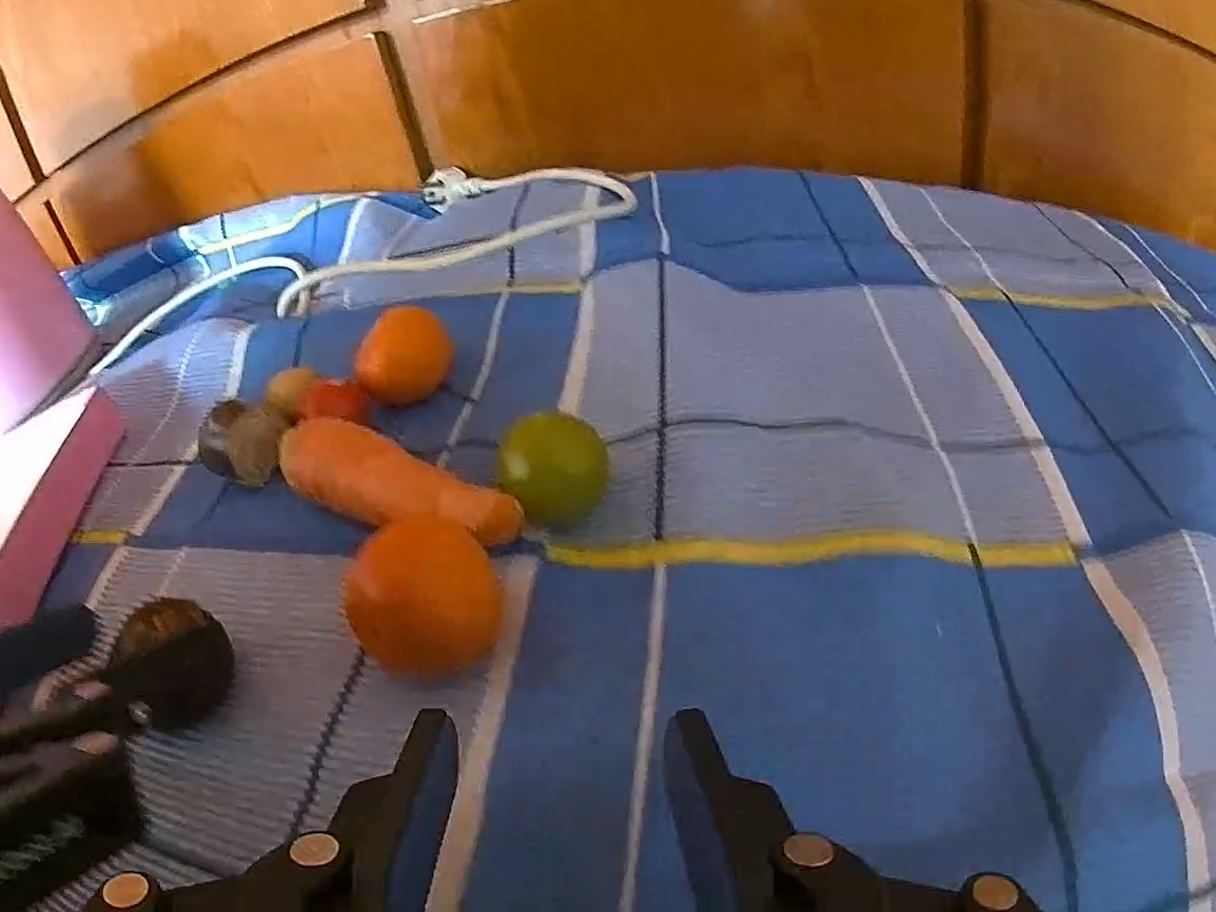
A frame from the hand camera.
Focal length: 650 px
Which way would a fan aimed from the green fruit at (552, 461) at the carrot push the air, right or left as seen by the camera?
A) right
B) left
B)
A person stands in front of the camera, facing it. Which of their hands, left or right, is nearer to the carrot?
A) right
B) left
A)
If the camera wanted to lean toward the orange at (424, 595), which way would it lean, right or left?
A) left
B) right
A)
